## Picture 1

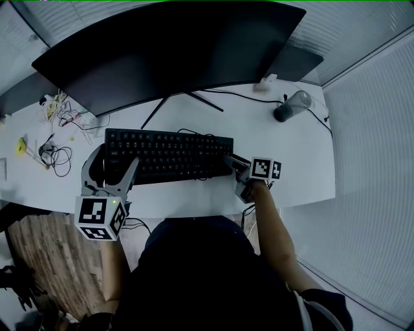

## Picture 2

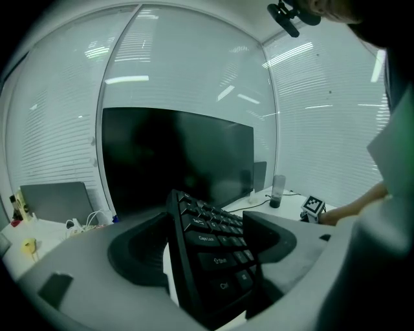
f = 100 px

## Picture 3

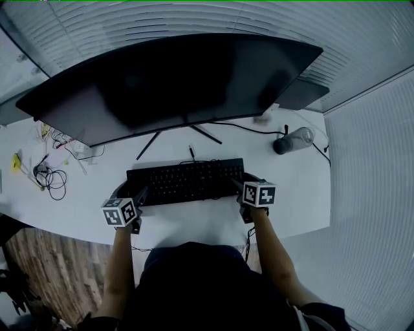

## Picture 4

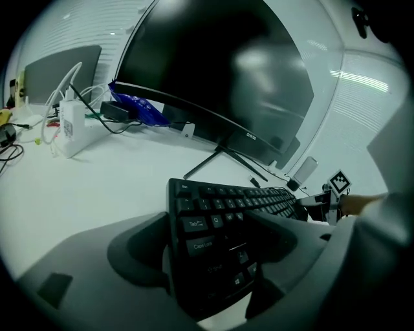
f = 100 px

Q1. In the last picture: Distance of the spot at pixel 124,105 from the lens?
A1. 16.6 centimeters

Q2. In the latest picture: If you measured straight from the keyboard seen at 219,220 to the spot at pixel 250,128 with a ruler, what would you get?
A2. 22.5 centimeters

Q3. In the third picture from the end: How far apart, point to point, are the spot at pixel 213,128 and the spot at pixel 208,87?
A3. 32.0 centimeters

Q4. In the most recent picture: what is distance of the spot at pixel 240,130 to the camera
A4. 22.0 centimeters

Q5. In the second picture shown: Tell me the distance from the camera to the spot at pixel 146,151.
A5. 21.7 centimeters

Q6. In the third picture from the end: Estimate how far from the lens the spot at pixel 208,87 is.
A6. 44.8 centimeters

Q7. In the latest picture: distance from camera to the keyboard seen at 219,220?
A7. 9.9 centimeters

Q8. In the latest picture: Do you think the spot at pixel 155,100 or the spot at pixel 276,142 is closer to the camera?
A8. The spot at pixel 155,100

